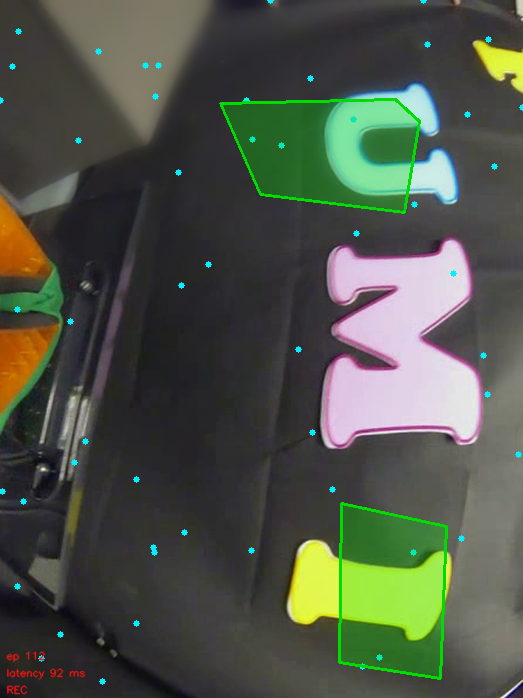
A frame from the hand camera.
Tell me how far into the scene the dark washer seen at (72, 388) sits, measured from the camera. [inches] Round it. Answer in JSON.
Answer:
{"estimate_in": 11}
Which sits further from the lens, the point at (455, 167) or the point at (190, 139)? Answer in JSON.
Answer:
{"estimate": "point at (190, 139)"}
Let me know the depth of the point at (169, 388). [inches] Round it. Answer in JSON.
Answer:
{"estimate_in": 28}
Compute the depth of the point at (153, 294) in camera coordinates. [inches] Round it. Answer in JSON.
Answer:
{"estimate_in": 31}
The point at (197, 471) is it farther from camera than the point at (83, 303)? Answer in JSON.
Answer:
{"estimate": true}
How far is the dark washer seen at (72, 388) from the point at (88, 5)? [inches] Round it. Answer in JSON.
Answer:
{"estimate_in": 14}
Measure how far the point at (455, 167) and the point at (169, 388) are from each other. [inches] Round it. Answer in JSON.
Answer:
{"estimate_in": 32}
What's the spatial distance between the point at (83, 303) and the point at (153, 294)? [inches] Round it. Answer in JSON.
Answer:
{"estimate_in": 20}
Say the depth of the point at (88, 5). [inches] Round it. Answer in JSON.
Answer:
{"estimate_in": 7}
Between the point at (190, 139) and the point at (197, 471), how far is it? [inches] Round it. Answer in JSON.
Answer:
{"estimate_in": 32}
